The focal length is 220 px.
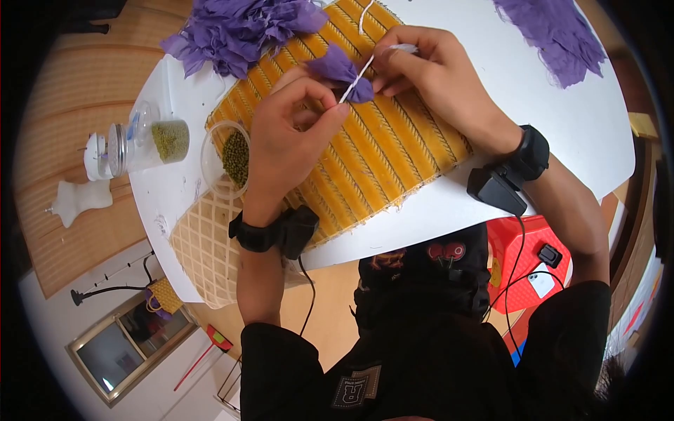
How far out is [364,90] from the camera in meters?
0.18

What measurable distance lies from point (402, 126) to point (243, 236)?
0.662ft

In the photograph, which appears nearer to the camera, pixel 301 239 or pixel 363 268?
pixel 301 239

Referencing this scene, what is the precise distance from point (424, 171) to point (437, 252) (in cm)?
24.0

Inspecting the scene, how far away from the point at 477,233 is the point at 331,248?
294mm

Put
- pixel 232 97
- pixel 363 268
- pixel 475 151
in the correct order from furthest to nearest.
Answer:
pixel 363 268 → pixel 232 97 → pixel 475 151

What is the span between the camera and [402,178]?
222 mm

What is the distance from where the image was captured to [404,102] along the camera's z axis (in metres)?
0.20

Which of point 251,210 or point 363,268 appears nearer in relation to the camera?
point 251,210

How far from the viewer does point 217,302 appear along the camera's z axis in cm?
41.1

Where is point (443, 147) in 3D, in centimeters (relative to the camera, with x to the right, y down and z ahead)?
(10.7, -6.4, 20.0)

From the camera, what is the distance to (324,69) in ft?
0.50

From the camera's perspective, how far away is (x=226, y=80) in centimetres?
24.4

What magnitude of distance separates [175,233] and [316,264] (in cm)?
36.3

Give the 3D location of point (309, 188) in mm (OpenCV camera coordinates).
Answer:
(-37, -24, 256)

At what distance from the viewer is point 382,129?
0.21 meters

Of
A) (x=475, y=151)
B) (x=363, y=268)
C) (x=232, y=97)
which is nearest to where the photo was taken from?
(x=475, y=151)

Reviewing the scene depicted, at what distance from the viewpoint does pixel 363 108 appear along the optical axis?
21.3 cm

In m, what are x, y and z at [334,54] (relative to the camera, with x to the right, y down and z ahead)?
(-0.005, -0.130, 0.147)

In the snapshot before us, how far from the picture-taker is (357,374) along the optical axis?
0.739 ft

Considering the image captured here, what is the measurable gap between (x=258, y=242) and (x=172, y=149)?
9.49 inches

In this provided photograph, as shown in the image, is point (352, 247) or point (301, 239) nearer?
point (301, 239)

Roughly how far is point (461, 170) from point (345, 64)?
0.516 ft
